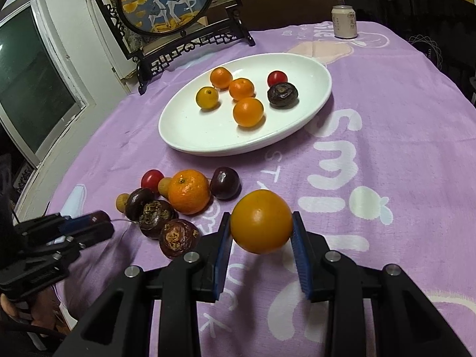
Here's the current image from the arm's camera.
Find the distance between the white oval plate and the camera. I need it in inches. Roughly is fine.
Roughly 11in

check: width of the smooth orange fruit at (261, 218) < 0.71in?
No

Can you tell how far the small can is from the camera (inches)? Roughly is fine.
Roughly 15in

